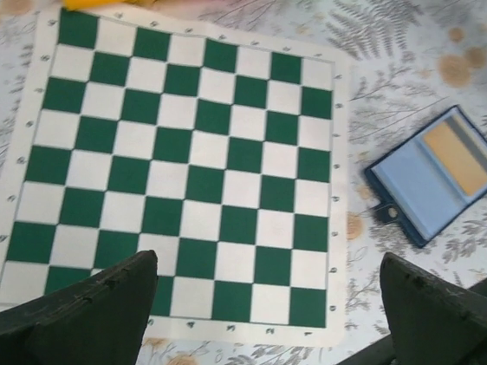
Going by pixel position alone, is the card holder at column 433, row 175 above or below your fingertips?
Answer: above
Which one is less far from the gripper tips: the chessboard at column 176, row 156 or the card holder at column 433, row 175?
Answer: the chessboard
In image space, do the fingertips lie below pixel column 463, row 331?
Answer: no
